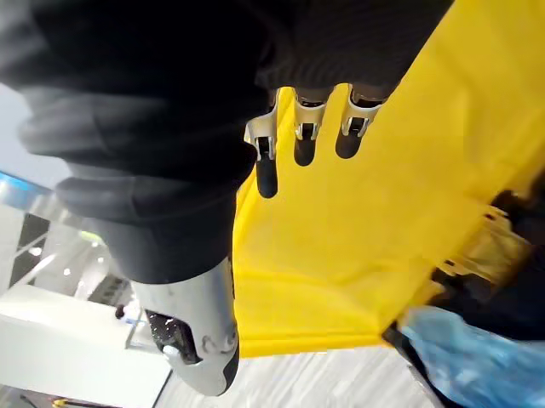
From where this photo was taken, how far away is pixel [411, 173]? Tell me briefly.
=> The distance from the camera to pixel [411, 173] is 9.5 inches.
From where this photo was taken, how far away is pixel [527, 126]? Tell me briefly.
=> The distance from the camera to pixel [527, 126] is 10.6 inches.
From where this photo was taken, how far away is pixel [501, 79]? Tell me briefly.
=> The distance from the camera to pixel [501, 79] is 8.9 inches.
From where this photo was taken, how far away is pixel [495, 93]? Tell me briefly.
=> The distance from the camera to pixel [495, 93] is 9.1 inches.
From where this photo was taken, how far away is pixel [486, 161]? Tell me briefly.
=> The distance from the camera to pixel [486, 161] is 10.8 inches.
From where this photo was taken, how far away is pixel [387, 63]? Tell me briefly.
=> The distance from the camera to pixel [387, 63] is 2.7 inches.
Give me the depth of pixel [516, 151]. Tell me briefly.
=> Relative to the camera, pixel [516, 151] sits at a depth of 11.1 inches.
